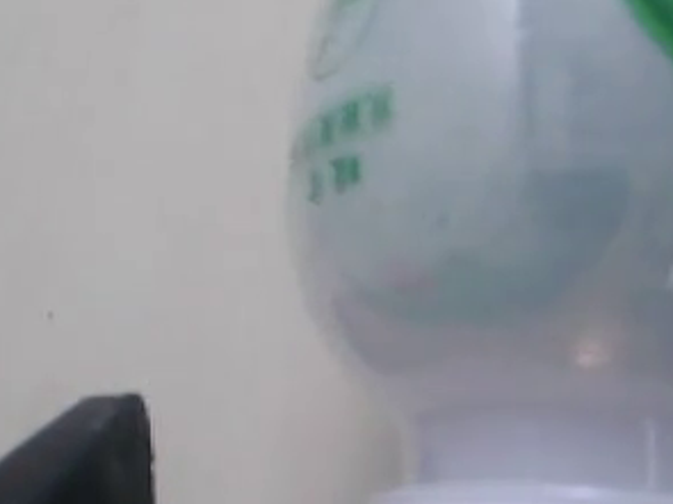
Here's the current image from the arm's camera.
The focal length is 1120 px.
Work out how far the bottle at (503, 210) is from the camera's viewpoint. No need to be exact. 9 cm
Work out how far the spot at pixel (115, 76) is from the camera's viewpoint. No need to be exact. 21 cm
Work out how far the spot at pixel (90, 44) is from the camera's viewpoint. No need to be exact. 21 cm
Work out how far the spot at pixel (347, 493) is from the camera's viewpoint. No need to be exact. 16 cm
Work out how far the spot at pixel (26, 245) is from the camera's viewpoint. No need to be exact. 20 cm
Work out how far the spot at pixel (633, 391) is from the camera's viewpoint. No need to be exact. 9 cm
